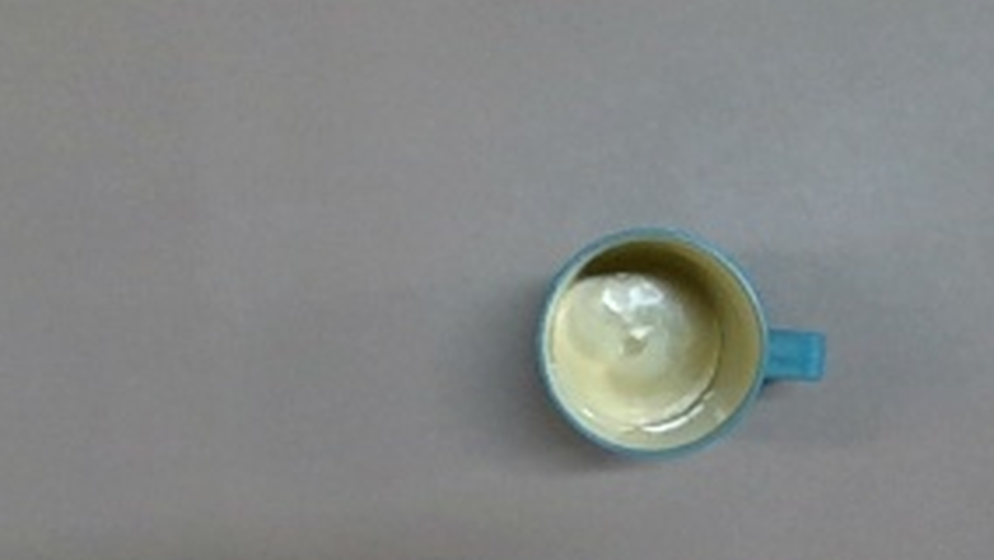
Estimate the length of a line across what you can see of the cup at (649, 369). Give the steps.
Physical span ~ 9.3 cm
Opposite edges: (588, 440), (740, 267)
Span in the image = sqrt((740 - 588)**2 + (440 - 267)**2) = 230 px
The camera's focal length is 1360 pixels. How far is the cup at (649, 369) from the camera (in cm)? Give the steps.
Distance from the camera = focal length * physical span / span in the image = 1360 * 9.3 / 230 = 55.0 cm
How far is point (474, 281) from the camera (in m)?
0.571
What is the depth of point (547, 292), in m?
0.567
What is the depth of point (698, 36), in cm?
56.8
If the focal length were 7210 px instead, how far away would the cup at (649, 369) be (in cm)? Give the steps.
Distance from the camera = focal length * physical span / span in the image = 7210 * 9.3 / 230 = 291.5 cm
